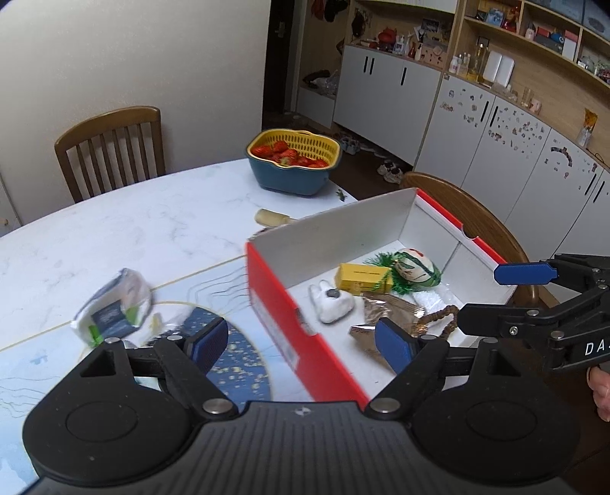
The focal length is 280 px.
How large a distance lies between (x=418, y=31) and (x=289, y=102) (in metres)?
1.671

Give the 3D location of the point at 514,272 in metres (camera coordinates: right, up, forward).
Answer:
(0.185, -0.016, 0.198)

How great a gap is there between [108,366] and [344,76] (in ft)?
8.981

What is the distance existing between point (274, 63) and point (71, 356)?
10.423 feet

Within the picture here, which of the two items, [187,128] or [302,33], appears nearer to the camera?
[187,128]

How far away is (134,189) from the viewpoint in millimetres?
515

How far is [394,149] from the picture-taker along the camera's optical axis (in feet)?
6.990

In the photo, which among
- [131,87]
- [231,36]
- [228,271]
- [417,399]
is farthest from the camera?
[231,36]

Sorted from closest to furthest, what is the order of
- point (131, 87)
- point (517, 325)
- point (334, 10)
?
point (517, 325) → point (131, 87) → point (334, 10)

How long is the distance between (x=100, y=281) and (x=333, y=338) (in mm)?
347

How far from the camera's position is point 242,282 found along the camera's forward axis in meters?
0.385

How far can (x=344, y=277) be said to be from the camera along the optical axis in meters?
0.367

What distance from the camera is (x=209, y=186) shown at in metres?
0.542

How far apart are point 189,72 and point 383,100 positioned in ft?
5.279

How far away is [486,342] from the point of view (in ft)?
0.278

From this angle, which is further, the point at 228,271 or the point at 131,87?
the point at 131,87

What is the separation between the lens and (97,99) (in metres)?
0.784

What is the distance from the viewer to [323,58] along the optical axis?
2.514 meters

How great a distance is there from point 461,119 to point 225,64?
1.500 meters

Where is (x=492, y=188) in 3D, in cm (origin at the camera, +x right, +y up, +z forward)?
(125.9, 43.3, 154.4)

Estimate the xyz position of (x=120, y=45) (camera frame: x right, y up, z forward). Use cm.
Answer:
(-69.2, 79.6, 69.9)

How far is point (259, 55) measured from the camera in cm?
107.7

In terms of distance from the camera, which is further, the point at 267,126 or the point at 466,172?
the point at 267,126
